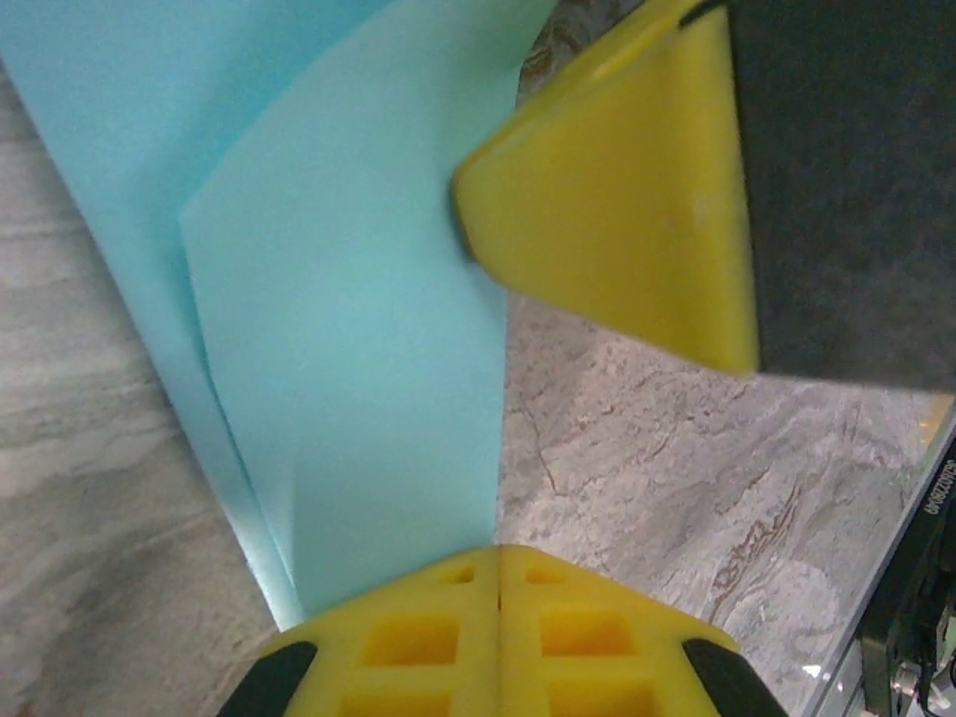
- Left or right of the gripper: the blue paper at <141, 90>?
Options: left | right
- left
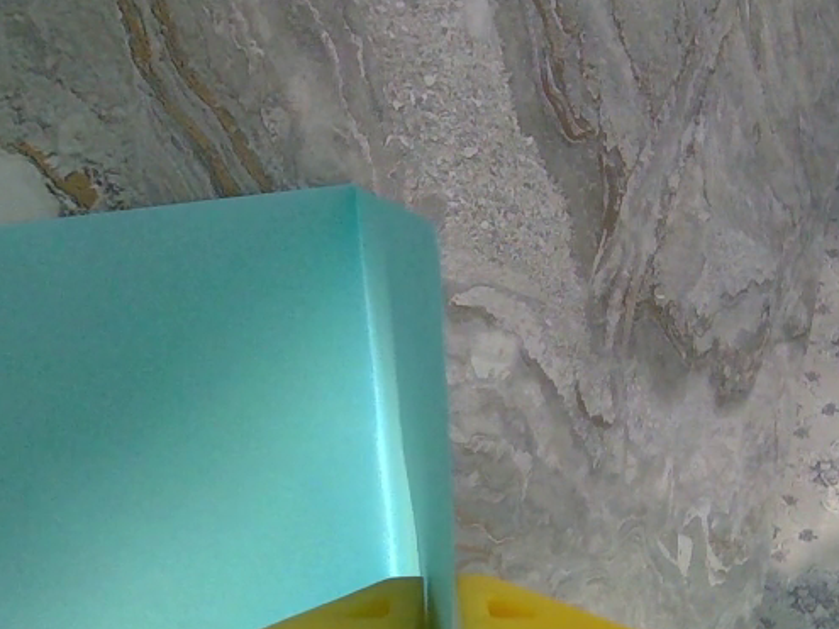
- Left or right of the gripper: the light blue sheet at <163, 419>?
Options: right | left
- left
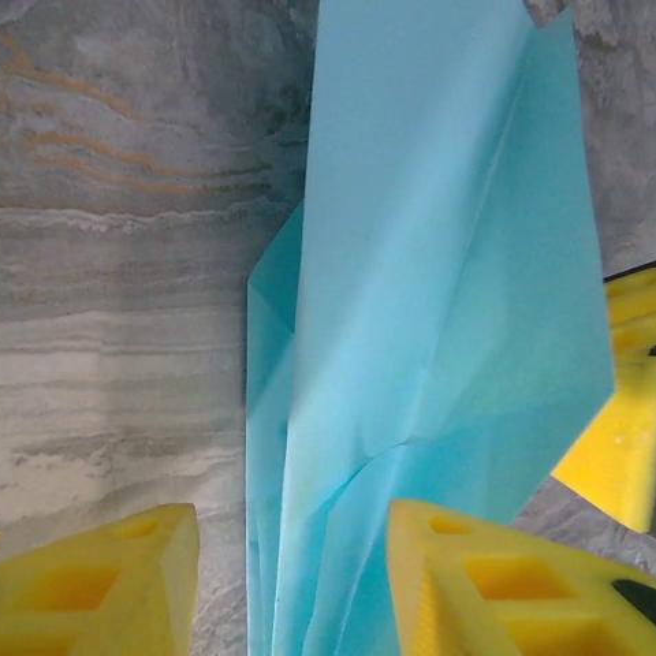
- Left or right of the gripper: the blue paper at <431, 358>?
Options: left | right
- right
